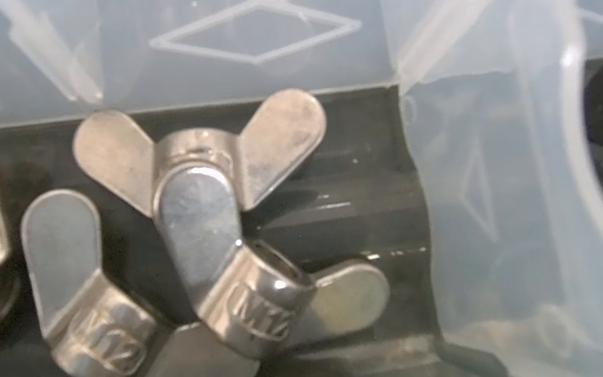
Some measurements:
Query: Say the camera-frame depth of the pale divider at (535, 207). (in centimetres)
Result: 7 centimetres
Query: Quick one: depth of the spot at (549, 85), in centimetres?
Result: 6 centimetres
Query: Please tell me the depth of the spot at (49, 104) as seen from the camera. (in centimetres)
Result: 9 centimetres
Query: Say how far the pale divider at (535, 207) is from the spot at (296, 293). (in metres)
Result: 0.04 metres
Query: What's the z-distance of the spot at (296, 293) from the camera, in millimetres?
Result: 85 millimetres
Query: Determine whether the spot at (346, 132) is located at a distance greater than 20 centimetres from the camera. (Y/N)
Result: N
